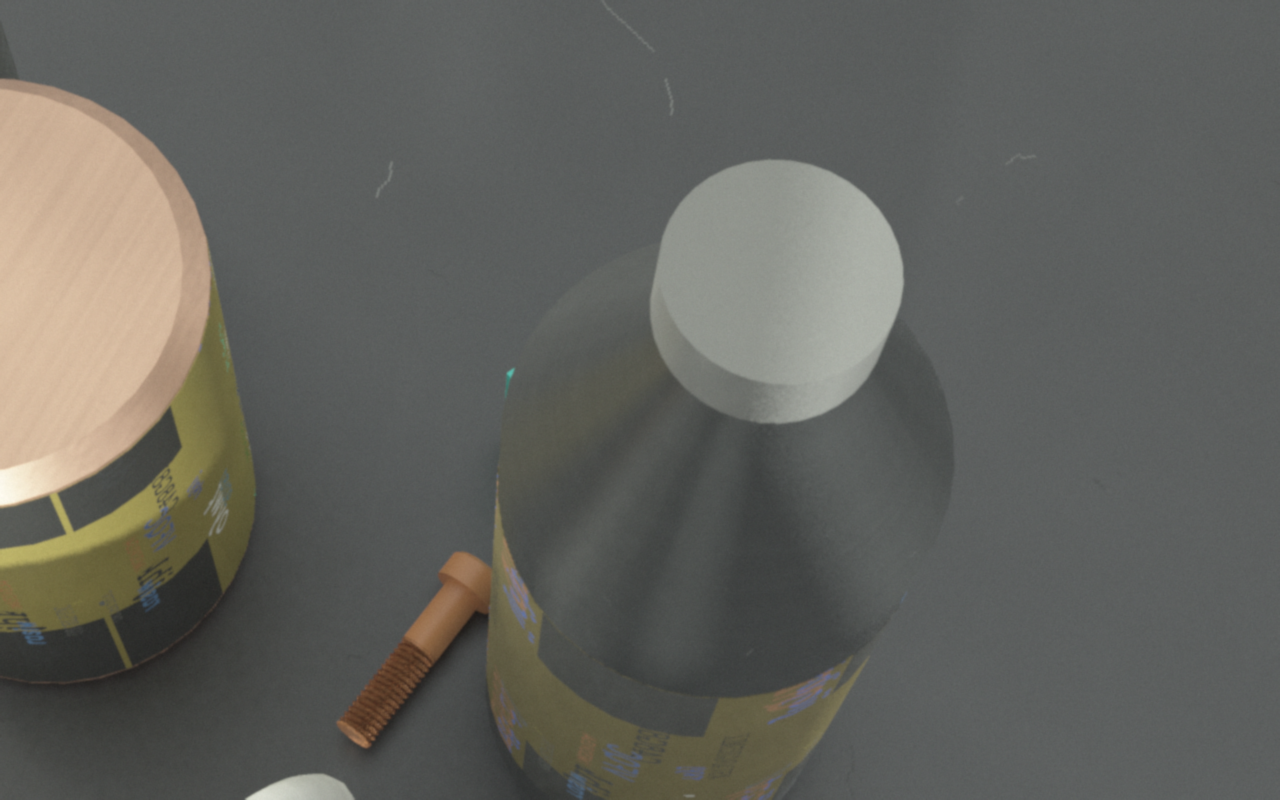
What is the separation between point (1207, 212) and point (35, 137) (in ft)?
0.840

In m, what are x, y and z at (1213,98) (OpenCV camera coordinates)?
(0.125, -0.066, 0.542)

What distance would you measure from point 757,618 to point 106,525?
0.396 ft

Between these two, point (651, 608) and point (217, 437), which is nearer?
point (651, 608)

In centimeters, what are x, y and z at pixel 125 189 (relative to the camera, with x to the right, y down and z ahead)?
(-8.2, -3.3, 39.4)

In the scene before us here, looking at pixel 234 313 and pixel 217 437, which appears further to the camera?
pixel 234 313

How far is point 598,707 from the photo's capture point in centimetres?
38.5

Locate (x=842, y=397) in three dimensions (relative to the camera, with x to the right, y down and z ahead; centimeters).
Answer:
(2.5, 0.0, 30.8)

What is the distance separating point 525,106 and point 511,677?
154mm

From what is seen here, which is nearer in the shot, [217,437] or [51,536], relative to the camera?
[51,536]

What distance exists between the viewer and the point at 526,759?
0.451 m

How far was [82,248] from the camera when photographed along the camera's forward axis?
390mm

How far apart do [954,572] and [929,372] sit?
0.146 metres

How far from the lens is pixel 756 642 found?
0.343 metres

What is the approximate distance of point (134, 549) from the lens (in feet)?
1.377

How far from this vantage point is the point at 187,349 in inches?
15.27

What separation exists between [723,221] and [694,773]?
5.27 inches

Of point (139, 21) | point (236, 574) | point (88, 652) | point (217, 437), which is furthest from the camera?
point (139, 21)

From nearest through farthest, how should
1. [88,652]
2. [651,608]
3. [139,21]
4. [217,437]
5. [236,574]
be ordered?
[651,608] < [217,437] < [88,652] < [236,574] < [139,21]

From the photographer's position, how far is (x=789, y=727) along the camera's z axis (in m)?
0.394

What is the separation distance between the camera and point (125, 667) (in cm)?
47.2

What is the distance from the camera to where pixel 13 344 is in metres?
0.383

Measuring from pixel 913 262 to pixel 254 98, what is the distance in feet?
0.469
